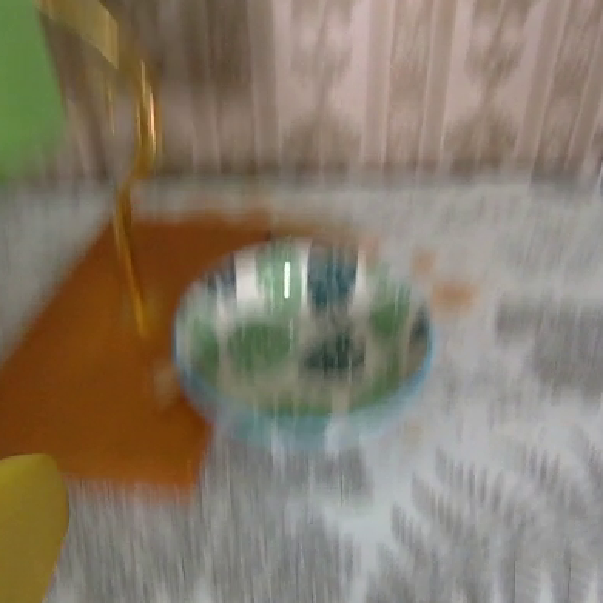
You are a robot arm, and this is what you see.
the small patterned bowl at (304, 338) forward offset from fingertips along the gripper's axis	22 centimeters.
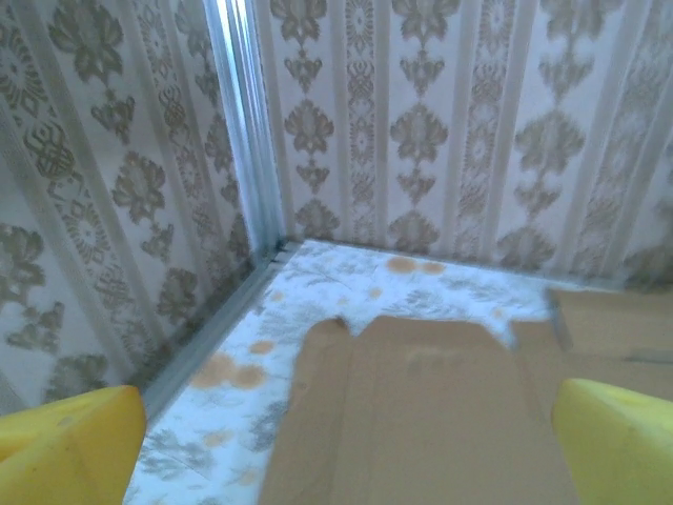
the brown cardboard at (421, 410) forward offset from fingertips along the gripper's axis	19 centimeters.
